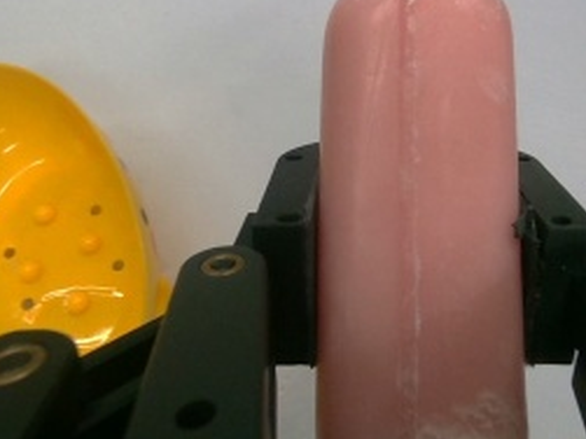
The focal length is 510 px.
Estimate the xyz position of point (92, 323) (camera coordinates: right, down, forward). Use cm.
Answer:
(-6.8, 3.6, 18.9)

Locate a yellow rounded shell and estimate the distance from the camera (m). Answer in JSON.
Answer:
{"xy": [3, 225], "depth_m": 0.197}

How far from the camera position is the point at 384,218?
0.076 m

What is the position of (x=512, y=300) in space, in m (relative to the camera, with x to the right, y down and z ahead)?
(0.034, 0.013, 0.075)

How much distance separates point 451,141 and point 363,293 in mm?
27

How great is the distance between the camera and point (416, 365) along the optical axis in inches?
2.86

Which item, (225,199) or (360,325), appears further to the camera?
(225,199)

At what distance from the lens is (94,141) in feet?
0.630

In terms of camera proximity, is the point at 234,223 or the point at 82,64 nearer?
the point at 234,223

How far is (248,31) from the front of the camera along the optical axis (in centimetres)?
25.0

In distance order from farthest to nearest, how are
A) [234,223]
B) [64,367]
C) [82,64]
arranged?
[82,64] → [234,223] → [64,367]

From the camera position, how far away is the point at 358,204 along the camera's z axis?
7.8cm

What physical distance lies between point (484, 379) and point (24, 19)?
0.264 metres

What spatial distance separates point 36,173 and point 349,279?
161 mm

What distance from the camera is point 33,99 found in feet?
0.621

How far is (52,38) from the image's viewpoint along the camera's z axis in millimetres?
250

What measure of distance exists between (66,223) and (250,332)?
15.4cm

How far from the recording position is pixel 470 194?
0.074 m
